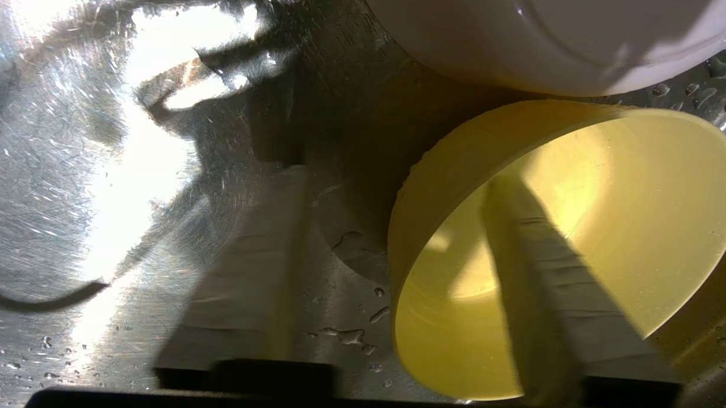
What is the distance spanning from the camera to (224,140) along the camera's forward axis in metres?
0.129

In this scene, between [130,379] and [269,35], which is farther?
[130,379]

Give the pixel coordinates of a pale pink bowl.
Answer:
(549,40)

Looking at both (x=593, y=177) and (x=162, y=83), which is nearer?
(x=162, y=83)

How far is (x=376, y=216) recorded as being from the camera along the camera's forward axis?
15.6 centimetres

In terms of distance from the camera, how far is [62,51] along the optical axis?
0.349 feet

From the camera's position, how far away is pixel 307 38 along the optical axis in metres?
0.120

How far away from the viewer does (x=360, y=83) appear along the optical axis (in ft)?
0.427

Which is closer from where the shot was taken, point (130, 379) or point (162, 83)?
point (162, 83)

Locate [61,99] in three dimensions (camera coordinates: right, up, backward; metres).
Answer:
(-0.089, 0.031, -0.112)

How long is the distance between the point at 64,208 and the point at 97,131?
0.031 m

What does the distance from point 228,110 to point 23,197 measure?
72 millimetres

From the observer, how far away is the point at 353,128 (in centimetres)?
13.7

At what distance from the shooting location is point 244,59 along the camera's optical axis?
11.8cm

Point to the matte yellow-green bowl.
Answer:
(602,188)

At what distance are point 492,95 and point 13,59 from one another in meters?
0.148

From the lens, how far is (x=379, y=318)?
7.29 inches

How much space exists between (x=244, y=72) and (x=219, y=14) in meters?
0.017

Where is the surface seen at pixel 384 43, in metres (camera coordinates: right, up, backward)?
(0.007, 0.053, -0.125)
